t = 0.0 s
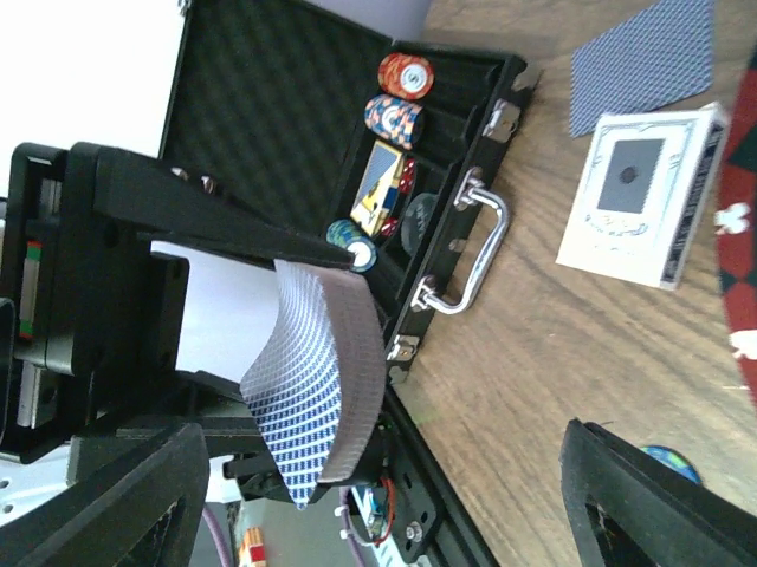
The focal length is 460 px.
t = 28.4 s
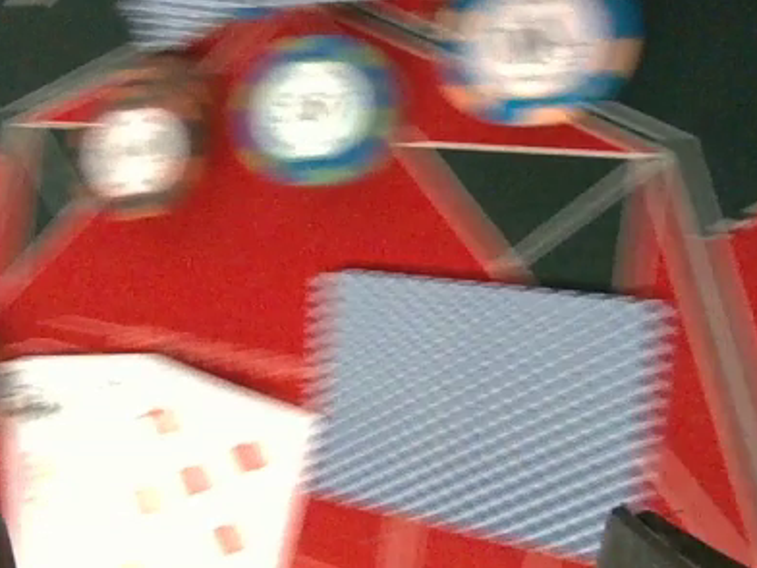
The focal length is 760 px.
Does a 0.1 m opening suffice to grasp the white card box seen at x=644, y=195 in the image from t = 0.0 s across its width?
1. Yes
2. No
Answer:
1. Yes
